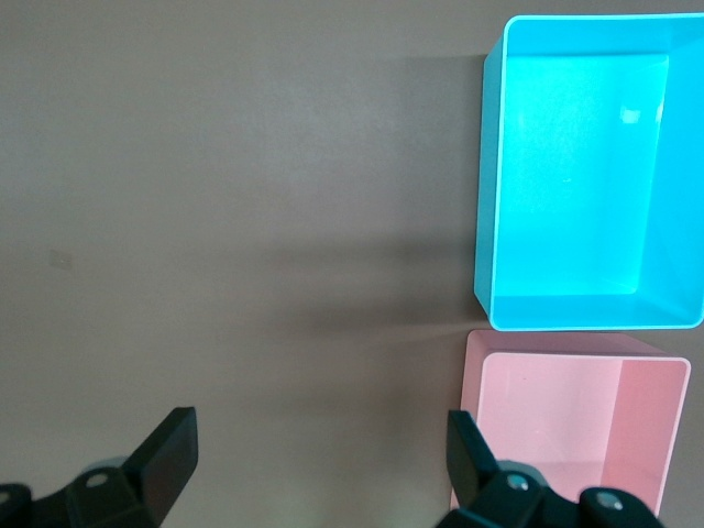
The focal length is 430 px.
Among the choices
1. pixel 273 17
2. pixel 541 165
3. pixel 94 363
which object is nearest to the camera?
pixel 273 17

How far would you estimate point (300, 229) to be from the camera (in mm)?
544

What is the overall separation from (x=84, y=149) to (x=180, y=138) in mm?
122

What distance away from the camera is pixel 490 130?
0.47 m

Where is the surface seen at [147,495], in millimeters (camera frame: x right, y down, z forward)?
(-56, 62, 114)

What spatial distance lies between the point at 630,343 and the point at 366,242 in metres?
0.36

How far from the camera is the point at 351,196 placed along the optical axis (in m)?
0.54

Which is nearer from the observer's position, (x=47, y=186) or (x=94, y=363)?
(x=47, y=186)

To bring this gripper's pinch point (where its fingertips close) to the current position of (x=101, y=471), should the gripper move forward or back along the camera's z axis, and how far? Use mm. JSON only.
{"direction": "back", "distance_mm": 54}

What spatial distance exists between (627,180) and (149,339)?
0.66 metres

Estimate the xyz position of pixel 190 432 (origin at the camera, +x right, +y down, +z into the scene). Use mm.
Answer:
(-56, 57, 145)

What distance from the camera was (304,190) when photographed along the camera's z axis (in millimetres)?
534

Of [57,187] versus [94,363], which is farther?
[94,363]

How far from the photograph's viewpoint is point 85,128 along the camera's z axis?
0.52m

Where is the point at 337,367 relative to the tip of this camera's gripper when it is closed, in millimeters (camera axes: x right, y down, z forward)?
(-13, 81, 421)

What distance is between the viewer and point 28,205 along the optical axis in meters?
0.54

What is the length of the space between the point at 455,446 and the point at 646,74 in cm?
56.7

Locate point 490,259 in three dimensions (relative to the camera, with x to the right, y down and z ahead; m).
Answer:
(0.151, -0.007, 0.476)

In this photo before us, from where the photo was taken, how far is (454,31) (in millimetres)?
496

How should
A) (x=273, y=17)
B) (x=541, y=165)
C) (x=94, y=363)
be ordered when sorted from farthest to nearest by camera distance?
1. (x=94, y=363)
2. (x=541, y=165)
3. (x=273, y=17)

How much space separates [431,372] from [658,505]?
30.5cm

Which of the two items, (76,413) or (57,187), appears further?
(76,413)

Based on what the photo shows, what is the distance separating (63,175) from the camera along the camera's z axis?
0.53 m

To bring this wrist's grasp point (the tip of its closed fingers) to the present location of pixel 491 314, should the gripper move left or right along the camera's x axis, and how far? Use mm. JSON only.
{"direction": "right", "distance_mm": 163}

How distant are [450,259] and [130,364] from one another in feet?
1.50

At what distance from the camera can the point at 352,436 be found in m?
0.61

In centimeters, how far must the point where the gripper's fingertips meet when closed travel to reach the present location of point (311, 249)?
39.7
